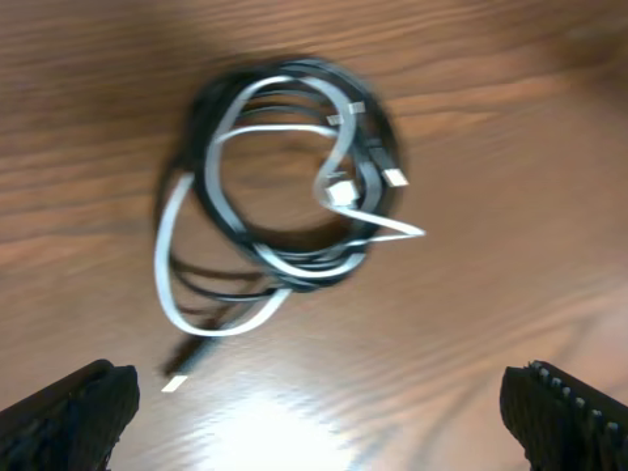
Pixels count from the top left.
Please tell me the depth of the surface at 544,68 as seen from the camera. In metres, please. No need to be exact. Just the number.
0.34
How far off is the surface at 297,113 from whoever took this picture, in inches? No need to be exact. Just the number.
11
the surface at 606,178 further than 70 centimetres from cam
No.
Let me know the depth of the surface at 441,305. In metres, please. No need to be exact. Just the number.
0.30
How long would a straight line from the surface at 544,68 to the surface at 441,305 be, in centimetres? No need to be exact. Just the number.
22
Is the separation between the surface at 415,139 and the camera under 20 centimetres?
No.
